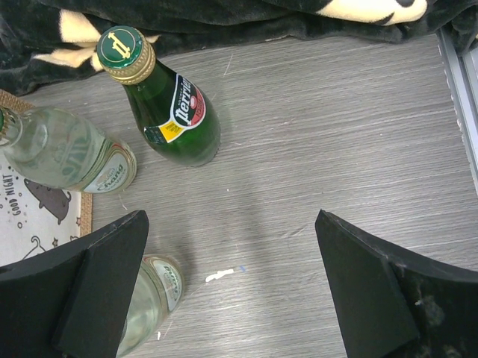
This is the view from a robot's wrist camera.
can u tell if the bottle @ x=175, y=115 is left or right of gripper left
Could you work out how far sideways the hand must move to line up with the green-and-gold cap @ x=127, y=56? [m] left: 0.053 m
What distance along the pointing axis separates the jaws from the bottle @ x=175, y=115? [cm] 8.7 cm
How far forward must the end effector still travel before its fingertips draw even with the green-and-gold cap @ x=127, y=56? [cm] 6.3 cm
